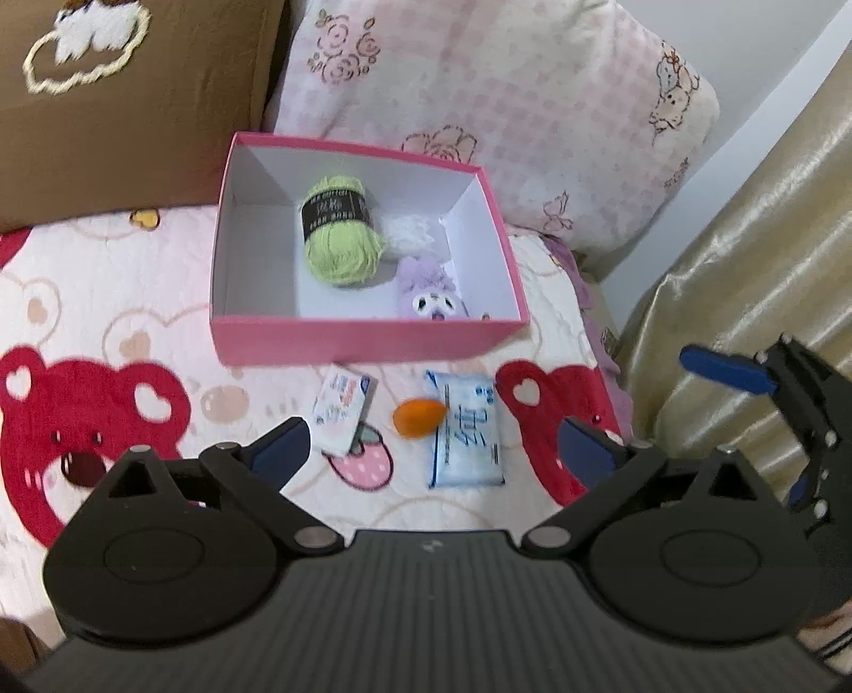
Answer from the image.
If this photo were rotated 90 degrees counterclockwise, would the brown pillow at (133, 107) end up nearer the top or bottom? bottom
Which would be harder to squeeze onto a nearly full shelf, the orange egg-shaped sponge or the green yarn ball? the green yarn ball
